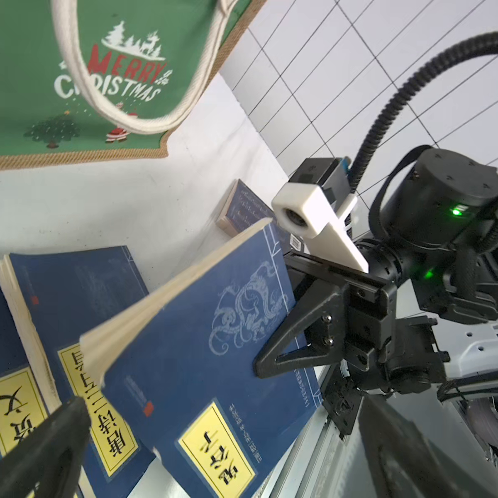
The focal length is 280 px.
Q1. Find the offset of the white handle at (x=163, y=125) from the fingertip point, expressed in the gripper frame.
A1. left 0.050 m, up 0.067 m, forward 0.222 m

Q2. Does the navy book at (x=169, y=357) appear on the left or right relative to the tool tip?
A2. left

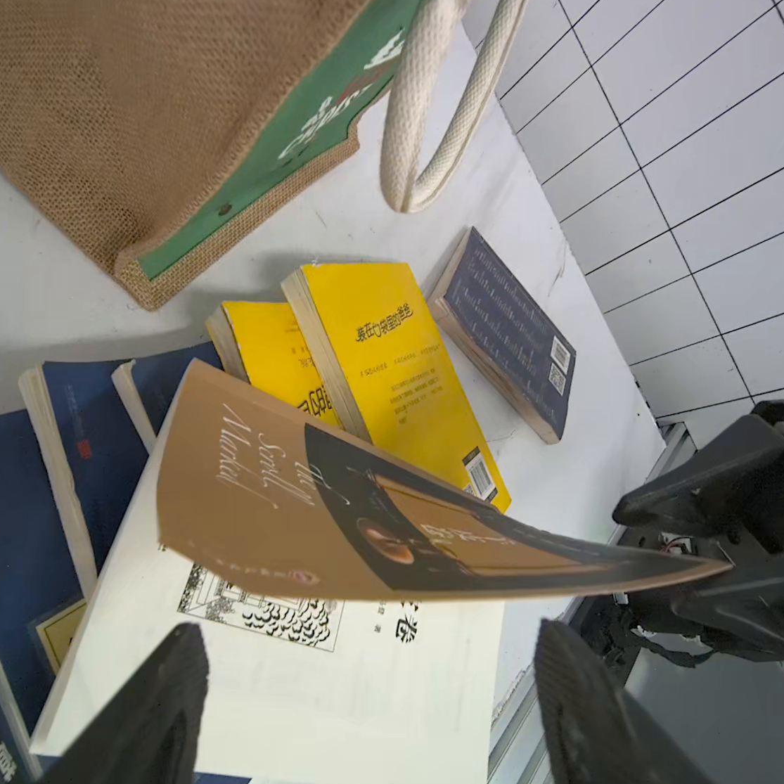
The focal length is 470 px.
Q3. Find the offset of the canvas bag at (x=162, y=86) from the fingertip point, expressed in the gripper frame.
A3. left 0.073 m, up 0.098 m, forward 0.136 m

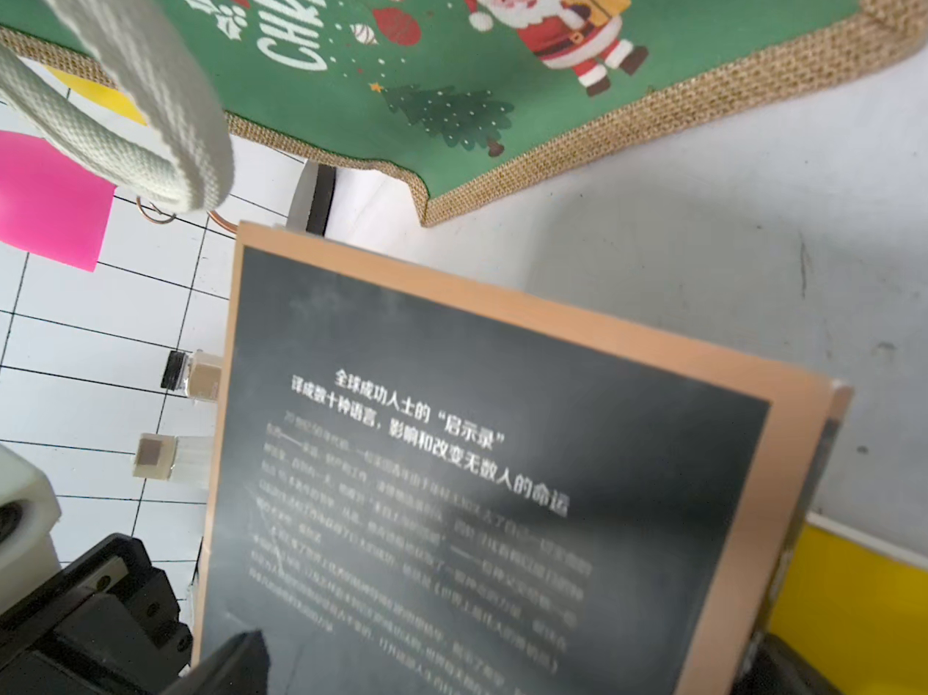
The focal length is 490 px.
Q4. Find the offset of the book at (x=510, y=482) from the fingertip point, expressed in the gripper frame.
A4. right 0.001 m, up 0.030 m, forward 0.013 m

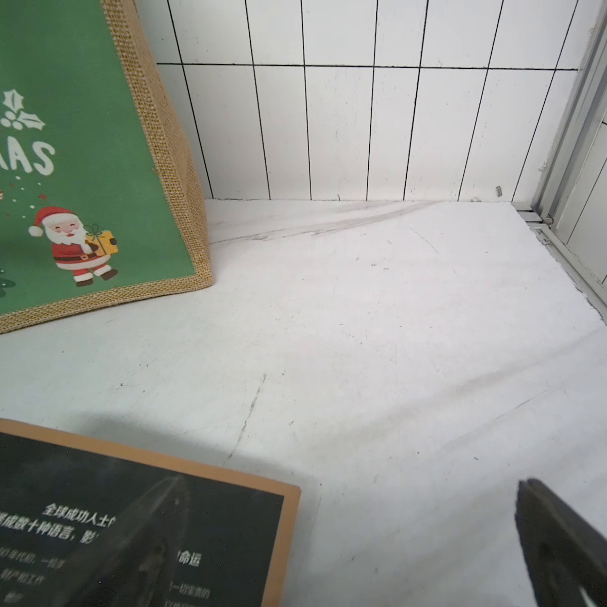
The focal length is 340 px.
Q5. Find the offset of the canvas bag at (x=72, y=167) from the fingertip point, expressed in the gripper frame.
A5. left 0.189 m, up 0.063 m, forward 0.177 m

